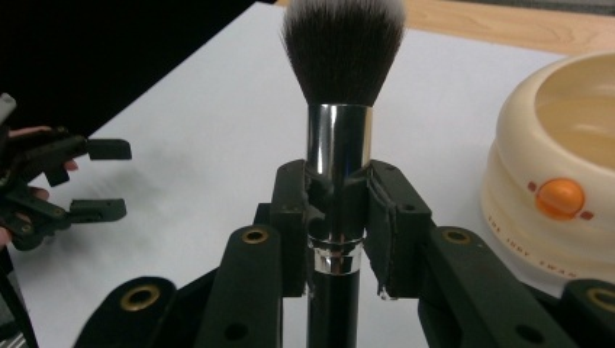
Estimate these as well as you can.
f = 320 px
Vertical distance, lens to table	0.236 meters
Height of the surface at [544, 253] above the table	0.032 meters
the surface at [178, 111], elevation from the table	0.000 meters
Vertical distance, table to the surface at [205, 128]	0.000 meters
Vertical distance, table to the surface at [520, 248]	0.025 meters
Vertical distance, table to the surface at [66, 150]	0.080 meters
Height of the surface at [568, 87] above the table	0.082 meters
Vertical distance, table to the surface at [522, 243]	0.030 meters
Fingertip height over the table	0.142 meters
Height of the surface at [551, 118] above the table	0.058 meters
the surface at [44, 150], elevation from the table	0.091 meters
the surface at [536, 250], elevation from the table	0.032 meters
